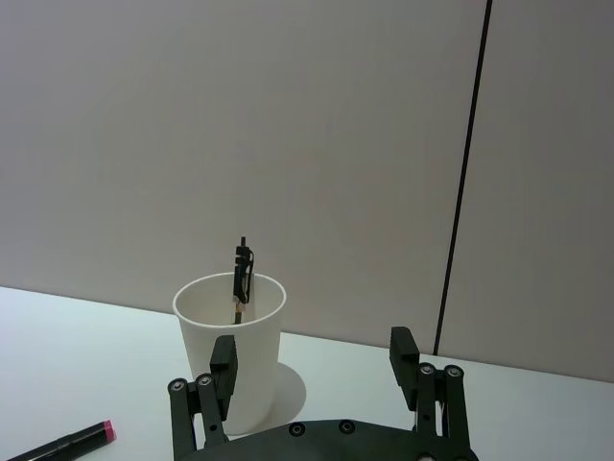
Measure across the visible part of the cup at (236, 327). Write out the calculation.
True size ≈ 12.7 cm
Edges: (221, 274), (264, 418)
Size in the image = √((264 − 221)² + (418 − 274)²) = 150 px
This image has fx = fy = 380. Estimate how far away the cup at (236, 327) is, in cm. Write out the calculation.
Depth = focal length × true size / size in the image = 380 × 12.7 / 150 = 32.2 cm
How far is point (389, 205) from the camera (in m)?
0.364
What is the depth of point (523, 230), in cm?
34.2
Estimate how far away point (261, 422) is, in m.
0.317
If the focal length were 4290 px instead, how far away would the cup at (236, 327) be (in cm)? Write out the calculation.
Depth = focal length × true size / size in the image = 4290 × 12.7 / 150 = 363.2 cm
